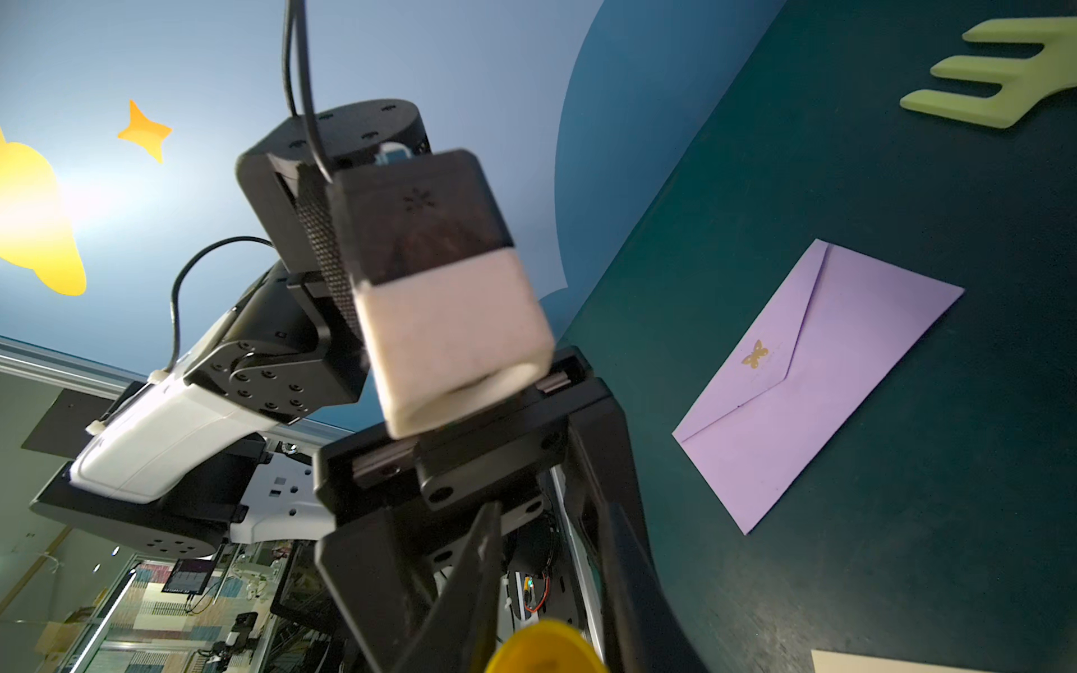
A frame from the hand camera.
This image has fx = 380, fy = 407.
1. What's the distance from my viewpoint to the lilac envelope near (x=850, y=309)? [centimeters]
About 29.8 centimeters
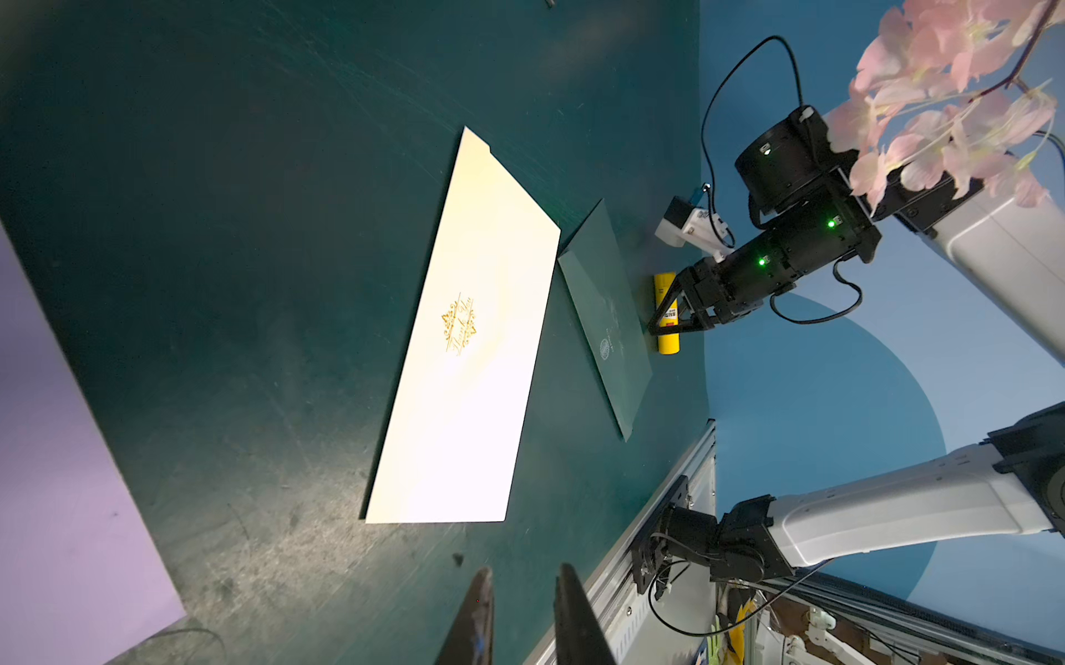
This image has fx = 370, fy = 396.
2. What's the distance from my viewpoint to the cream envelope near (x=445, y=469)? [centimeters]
About 22.4 centimeters
